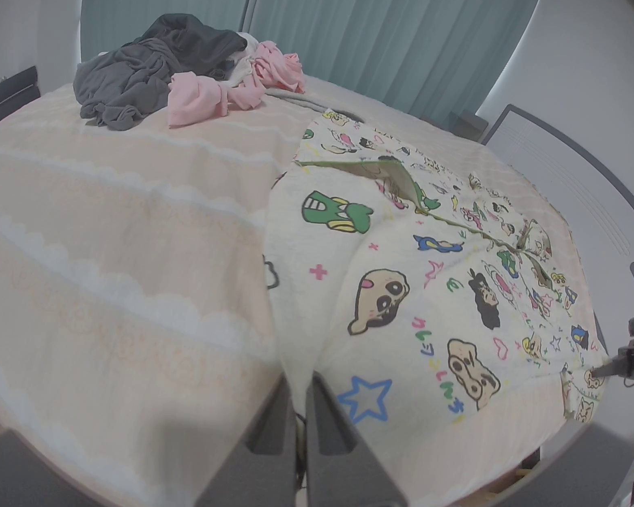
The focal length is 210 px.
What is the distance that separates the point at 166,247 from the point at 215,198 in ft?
0.17

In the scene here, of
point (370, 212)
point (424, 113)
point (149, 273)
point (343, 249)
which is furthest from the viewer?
point (424, 113)

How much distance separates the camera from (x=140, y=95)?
0.527 feet

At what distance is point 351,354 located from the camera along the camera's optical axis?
8.9 centimetres

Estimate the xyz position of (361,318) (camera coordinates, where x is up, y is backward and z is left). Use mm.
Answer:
(-33, -103, -23)

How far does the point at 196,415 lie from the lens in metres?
0.06

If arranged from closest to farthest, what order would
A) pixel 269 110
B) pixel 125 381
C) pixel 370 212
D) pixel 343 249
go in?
pixel 125 381 → pixel 343 249 → pixel 370 212 → pixel 269 110

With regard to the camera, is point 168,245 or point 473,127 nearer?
point 168,245

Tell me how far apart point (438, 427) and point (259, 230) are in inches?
5.71

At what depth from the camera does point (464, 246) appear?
0.20 meters

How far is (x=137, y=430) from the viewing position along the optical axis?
47 millimetres

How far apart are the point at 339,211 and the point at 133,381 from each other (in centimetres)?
15.0

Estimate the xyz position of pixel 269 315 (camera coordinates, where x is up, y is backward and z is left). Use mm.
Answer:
(-29, -93, 22)

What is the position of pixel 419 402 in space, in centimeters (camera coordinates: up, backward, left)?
(-7.2, -8.3, -5.2)

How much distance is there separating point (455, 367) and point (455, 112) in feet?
6.51

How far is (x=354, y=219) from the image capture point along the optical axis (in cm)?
14.8

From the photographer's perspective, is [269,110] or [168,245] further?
[269,110]

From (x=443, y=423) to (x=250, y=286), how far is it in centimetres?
12.0

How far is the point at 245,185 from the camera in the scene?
5.93 inches

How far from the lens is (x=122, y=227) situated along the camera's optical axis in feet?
0.30

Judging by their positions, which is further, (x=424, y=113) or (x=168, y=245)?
(x=424, y=113)

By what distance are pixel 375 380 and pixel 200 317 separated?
0.278ft

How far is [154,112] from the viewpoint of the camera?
19.4 cm
